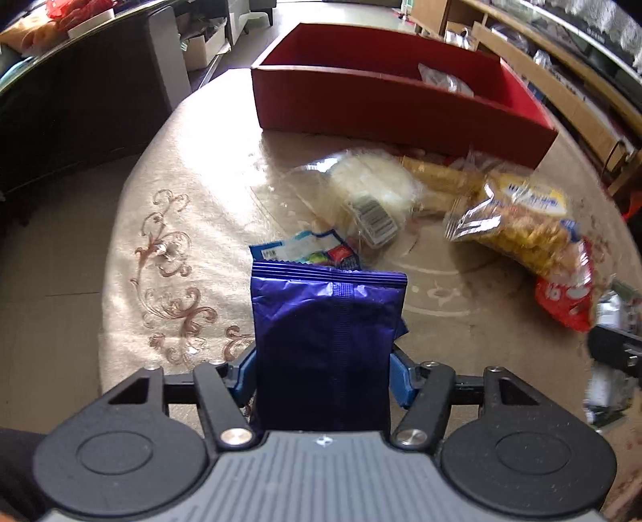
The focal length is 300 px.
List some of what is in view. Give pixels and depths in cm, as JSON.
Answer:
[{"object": "shiny purple foil packet", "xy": [325, 341], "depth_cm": 12.9}]

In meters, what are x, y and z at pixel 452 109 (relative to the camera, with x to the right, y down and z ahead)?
(0.105, -0.140, 0.201)

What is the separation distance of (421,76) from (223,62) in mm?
981

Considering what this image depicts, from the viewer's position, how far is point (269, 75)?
19.8 cm

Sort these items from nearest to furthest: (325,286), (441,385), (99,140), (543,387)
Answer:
(441,385), (325,286), (543,387), (99,140)

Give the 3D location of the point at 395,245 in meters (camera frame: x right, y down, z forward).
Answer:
(0.049, -0.023, 0.202)

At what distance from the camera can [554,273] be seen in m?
0.17

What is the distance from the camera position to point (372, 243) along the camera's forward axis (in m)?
0.16

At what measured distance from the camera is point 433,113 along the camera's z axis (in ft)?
0.69

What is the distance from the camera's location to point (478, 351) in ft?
0.56

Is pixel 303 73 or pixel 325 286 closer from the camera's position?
pixel 325 286

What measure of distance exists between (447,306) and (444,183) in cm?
9.5

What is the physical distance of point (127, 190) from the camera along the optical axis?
0.739ft

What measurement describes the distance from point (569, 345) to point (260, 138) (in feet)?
1.05

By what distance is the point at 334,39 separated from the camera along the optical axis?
0.947 ft

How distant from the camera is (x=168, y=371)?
15.8 centimetres

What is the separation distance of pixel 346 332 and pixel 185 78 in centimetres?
56.4

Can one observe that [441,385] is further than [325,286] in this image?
No
